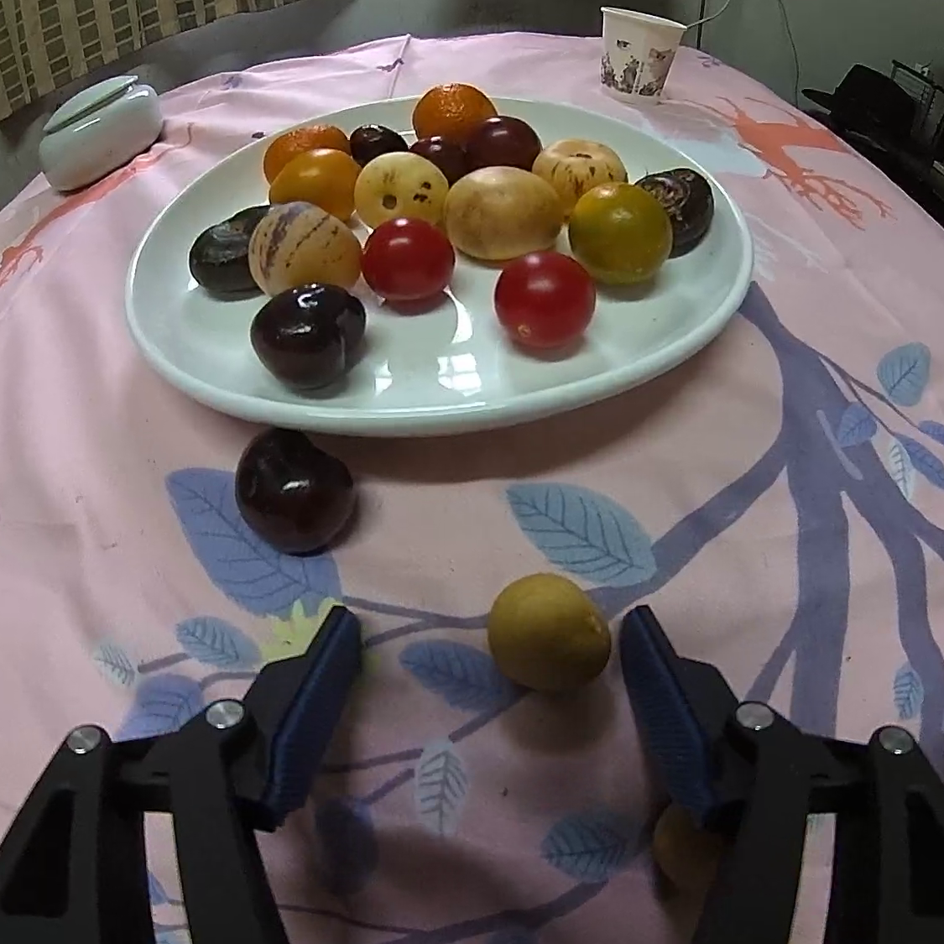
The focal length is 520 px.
<question>Jaw opening for the small tan fruit located at (546, 632)?
[1] 3 centimeters
[2] 5 centimeters
[3] 9 centimeters</question>
<answer>1</answer>
<question>Checking: how far is the dark plum located at (294, 496) from my camera right now?
[1] 12 centimeters
[2] 6 centimeters</question>
<answer>1</answer>
<question>Could you estimate how far the small tan fruit located at (546, 632) is from the camera?
[1] 10 centimeters
[2] 5 centimeters</question>
<answer>1</answer>
<question>I need the actual distance from the dark plum located at (294, 496) to the paper cup located at (644, 71), not the on-screen one.
[1] 29 centimeters
[2] 43 centimeters</question>
<answer>2</answer>
<question>Say which is more distant from the camera: the paper cup or the plate.
[1] the plate
[2] the paper cup</question>
<answer>2</answer>
